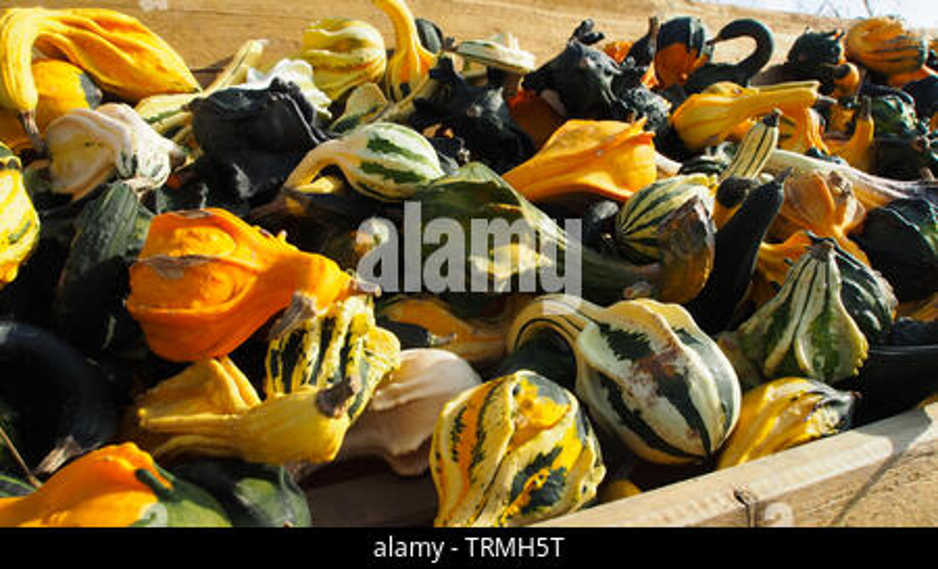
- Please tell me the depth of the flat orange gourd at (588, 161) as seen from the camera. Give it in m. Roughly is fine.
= 0.93
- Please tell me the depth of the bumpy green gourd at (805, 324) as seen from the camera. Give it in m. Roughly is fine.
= 0.78
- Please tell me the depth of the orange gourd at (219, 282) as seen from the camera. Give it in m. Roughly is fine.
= 0.73
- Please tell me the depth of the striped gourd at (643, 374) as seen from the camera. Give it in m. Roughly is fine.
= 0.72
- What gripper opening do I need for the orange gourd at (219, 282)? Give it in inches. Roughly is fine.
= 4
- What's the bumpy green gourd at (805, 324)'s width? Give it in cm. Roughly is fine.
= 10
